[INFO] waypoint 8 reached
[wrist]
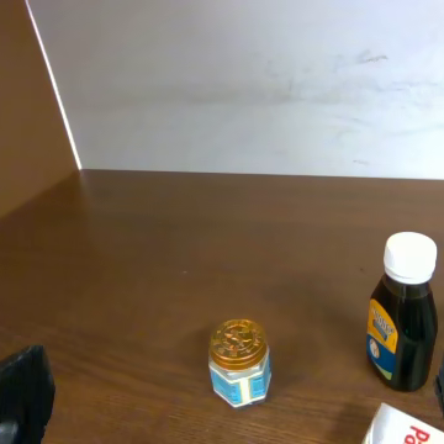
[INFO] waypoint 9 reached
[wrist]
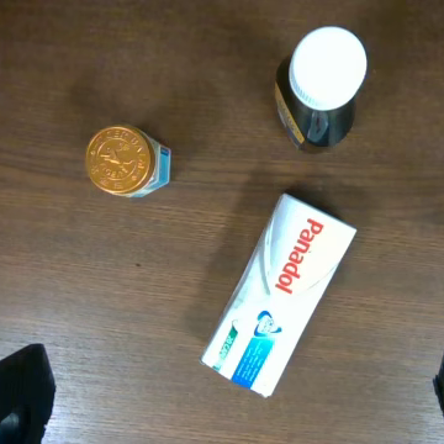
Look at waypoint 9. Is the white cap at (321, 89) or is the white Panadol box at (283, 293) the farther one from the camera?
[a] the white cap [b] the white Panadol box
b
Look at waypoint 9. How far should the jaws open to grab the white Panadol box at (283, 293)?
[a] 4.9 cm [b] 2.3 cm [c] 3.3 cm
a
